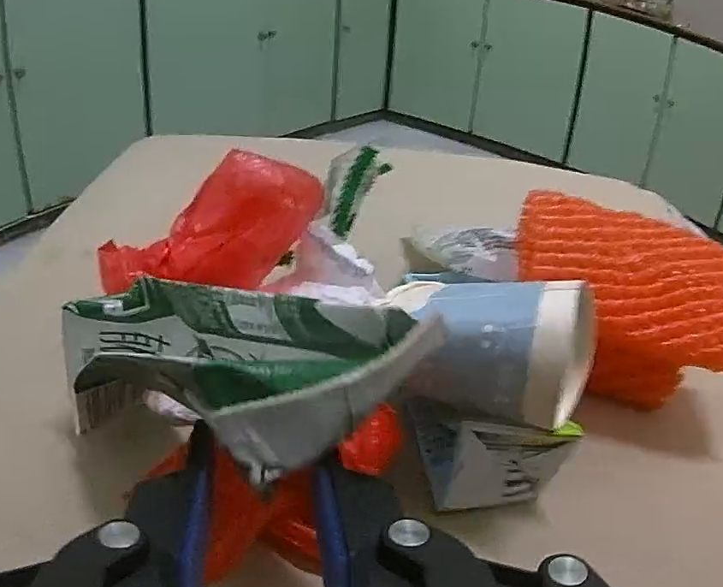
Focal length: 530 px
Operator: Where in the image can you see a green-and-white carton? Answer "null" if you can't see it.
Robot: (228, 340)
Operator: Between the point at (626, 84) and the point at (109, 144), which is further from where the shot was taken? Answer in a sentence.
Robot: The point at (626, 84) is further away.
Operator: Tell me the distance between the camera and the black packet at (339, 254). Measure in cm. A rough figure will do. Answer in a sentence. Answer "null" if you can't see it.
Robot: null
